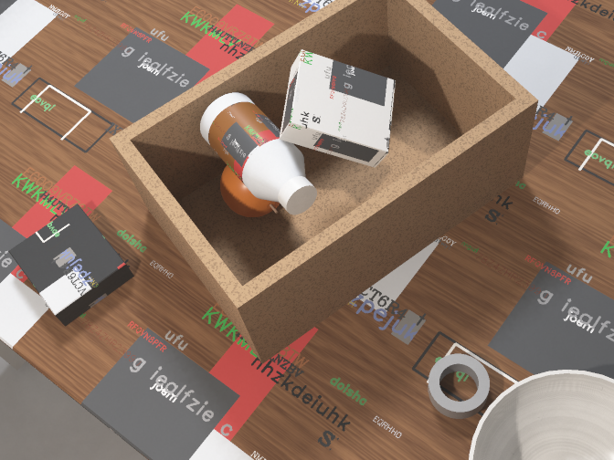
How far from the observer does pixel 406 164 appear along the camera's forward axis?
82.2 centimetres

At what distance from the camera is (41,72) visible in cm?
93.4

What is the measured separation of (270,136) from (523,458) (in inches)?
13.02

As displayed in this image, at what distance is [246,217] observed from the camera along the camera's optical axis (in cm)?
81.4

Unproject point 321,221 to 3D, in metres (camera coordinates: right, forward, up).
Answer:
(0.013, 0.802, 0.008)

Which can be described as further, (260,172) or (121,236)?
(121,236)

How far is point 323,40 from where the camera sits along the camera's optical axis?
2.586 ft

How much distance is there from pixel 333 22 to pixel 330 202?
0.545 feet

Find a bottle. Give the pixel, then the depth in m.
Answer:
(258,152), 0.703 m

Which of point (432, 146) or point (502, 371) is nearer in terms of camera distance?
point (502, 371)

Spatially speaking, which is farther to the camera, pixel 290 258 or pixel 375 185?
pixel 375 185

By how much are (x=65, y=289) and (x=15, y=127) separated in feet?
0.74

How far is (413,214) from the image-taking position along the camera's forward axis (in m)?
0.71

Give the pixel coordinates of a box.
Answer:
(338,109)

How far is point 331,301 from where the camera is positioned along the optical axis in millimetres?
737

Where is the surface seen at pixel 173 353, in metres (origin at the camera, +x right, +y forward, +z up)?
(-0.118, 0.758, -0.109)

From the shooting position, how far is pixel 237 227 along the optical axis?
0.81m

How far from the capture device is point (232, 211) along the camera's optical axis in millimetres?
819

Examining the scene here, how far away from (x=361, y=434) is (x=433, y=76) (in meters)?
0.34
